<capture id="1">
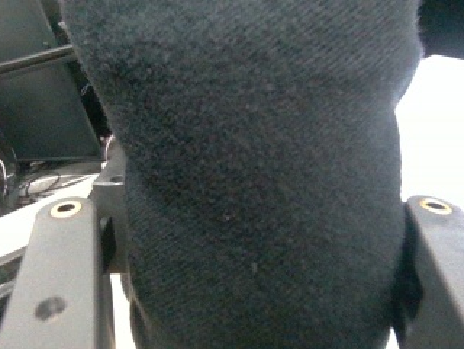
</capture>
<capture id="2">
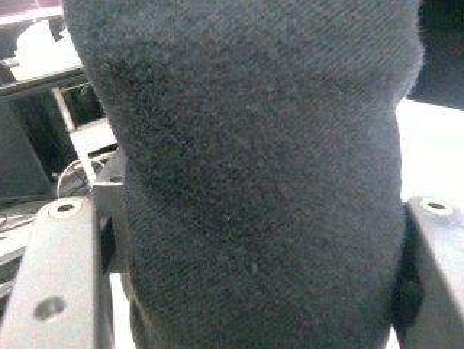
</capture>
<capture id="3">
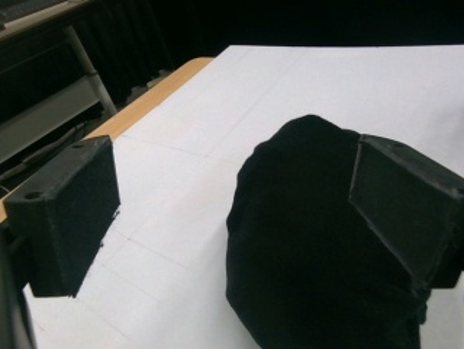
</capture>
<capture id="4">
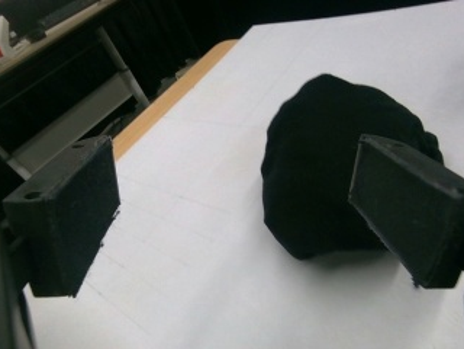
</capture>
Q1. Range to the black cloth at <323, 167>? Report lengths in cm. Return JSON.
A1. {"value_cm": 20}

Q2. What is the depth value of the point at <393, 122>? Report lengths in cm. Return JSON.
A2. {"value_cm": 21}

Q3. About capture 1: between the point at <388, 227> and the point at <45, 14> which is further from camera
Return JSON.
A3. {"value": "point at <45, 14>"}

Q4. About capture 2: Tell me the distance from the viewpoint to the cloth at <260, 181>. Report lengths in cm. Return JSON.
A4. {"value_cm": 6}

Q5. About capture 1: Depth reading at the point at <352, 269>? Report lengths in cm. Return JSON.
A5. {"value_cm": 7}

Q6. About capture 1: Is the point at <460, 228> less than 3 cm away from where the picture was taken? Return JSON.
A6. {"value": false}

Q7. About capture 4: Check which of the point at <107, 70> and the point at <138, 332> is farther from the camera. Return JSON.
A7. {"value": "point at <107, 70>"}

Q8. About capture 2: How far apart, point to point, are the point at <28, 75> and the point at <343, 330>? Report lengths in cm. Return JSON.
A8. {"value_cm": 130}

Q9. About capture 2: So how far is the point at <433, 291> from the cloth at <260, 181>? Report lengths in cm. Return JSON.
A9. {"value_cm": 4}

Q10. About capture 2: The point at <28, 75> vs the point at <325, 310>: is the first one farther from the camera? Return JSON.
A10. {"value": true}

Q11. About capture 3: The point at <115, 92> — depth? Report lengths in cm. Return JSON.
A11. {"value_cm": 193}

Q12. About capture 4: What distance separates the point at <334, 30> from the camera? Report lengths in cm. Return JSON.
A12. {"value_cm": 50}

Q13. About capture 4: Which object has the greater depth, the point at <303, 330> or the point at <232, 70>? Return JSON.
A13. {"value": "point at <232, 70>"}

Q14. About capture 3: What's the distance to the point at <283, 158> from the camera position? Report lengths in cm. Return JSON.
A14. {"value_cm": 19}

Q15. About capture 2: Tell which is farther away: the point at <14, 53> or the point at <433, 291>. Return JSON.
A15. {"value": "point at <14, 53>"}

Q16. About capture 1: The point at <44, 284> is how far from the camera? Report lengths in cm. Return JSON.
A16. {"value_cm": 5}

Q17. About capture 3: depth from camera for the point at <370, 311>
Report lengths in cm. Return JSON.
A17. {"value_cm": 14}

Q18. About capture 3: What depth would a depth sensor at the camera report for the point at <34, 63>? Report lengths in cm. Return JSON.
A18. {"value_cm": 148}

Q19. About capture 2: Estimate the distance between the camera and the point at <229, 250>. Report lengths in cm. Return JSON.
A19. {"value_cm": 6}

